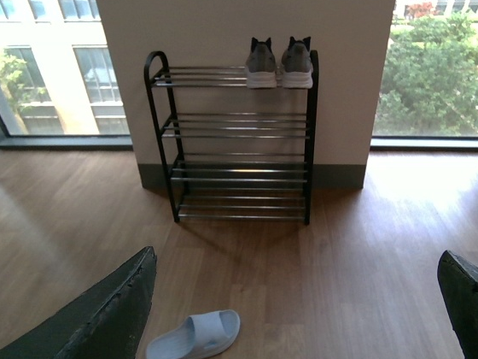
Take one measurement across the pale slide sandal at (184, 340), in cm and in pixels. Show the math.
Actual size ~ 22.1 cm
Edges: (146, 352), (239, 324)
Apparent size = sqrt((239 - 146)**2 + (352 - 324)**2) = 97 px
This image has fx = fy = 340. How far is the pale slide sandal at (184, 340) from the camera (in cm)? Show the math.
Distance = focal length * actual size / apparent size = 340 * 22.1 / 97 = 77.5 cm
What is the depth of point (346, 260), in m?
1.051
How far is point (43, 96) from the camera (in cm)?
166.1
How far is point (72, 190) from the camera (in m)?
1.378
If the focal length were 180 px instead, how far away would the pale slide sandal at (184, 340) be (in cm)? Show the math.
Distance = focal length * actual size / apparent size = 180 * 22.1 / 97 = 41.0 cm
